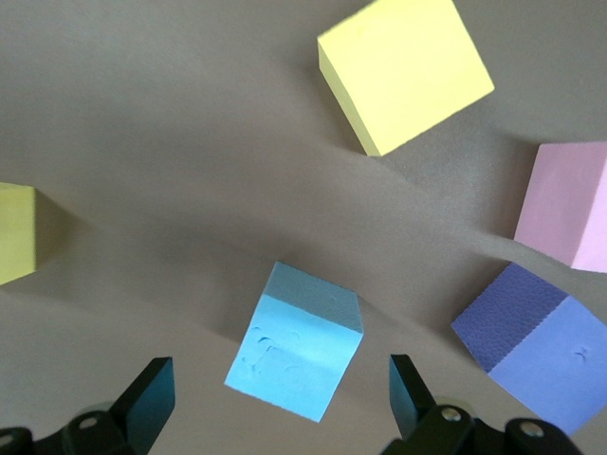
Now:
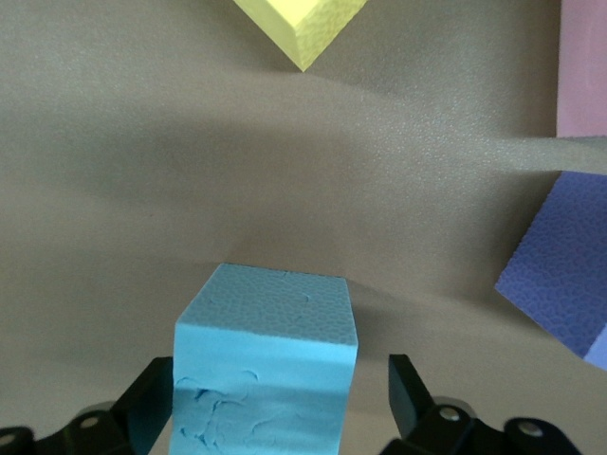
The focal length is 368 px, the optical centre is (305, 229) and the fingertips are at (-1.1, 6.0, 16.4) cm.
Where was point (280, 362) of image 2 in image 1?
[315, 332]
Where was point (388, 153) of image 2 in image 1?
[406, 220]
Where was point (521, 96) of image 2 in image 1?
[497, 208]
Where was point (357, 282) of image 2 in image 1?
[362, 297]
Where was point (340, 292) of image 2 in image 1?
[353, 301]
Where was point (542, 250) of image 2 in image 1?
[485, 308]
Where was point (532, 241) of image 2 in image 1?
[481, 301]
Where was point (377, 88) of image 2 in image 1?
[411, 178]
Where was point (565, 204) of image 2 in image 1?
[507, 283]
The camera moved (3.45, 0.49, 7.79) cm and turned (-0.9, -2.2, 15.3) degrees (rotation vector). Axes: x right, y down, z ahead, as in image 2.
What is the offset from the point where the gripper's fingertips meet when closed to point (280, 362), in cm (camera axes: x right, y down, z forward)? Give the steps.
In image 1: (315, 332)
Lens distortion: small
With the camera's turn undone = (315, 332) rotated by (0.9, 2.2, -15.3) degrees = (355, 318)
Shift in x = 355 - 280 = 75 px
Pixels from centre = 355 - 305 = 50 px
Depth = (focal length × move right - pixels from centre × move ahead) / shift = (368 × 3.45 - 50 × 7.79) / 75 = (1269.6 - 389.5) / 75 = 880.1 / 75 = 11.7 cm
Right of the camera = (x - centre x) × depth / focal length = (280 - 305) × 11.7 / 368 = -0.8 cm
Down from the camera = (y - centre y) × depth / focal length = (362 - 229) × 11.7 / 368 = 4.2 cm
From the fingertips = (right, down, depth) - fingertips = (-0.8, 4.2, 11.7) - (-1.1, 6.0, 16.4) = (0.3, -1.8, -4.7) cm
Between the fingers? no
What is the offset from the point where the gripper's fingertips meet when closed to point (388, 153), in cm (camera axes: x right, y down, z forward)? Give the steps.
In image 1: (406, 220)
Lens distortion: small
With the camera's turn undone = (406, 220) rotated by (0.9, 2.2, -15.3) degrees = (414, 186)
Shift in y = 186 - 153 = 33 px
Pixels from centre = 186 - 229 = -43 px
Depth = (focal length × move down - pixels from centre × move ahead) / shift = (368 × 0.49 - (-43) × 7.79) / 33 = (180.32 - (-334.97)) / 33 = 515.29 / 33 = 15.6 cm
Right of the camera = (x - centre x) × depth / focal length = (388 - 305) × 15.6 / 368 = 3.5 cm
Down from the camera = (y - centre y) × depth / focal length = (153 - 229) × 15.6 / 368 = -3.2 cm
From the fingertips = (right, down, depth) - fingertips = (3.5, -3.2, 15.6) - (-1.1, 6.0, 16.4) = (4.6, -9.2, -0.8) cm
Between the fingers? no
